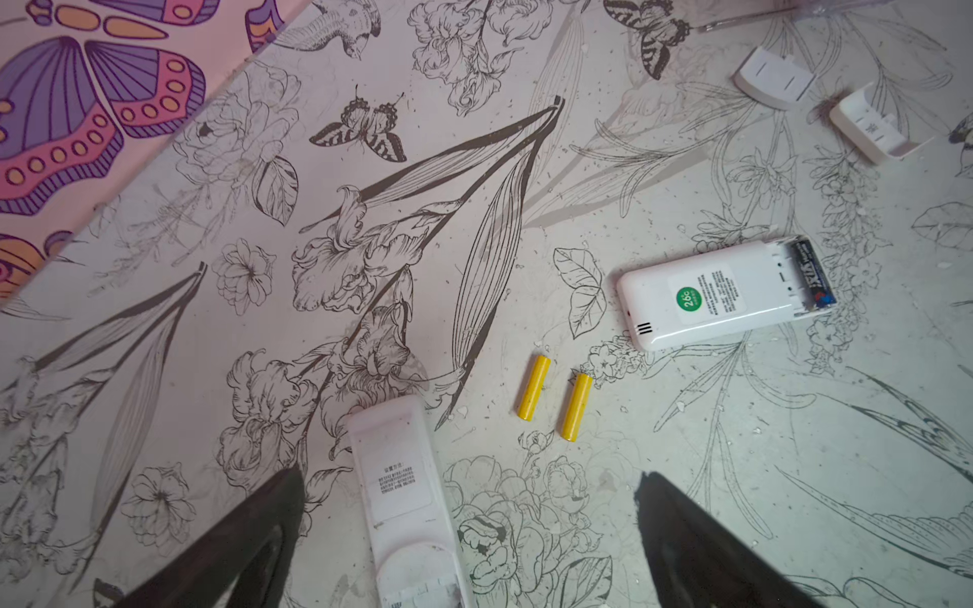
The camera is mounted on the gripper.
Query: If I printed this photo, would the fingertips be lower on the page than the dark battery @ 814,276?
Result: yes
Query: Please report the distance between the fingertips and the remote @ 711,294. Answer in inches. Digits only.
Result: 8.6
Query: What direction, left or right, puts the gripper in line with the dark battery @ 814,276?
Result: right
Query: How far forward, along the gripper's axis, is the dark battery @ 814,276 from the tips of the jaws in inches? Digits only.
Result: 5.6
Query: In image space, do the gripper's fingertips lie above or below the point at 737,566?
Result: above
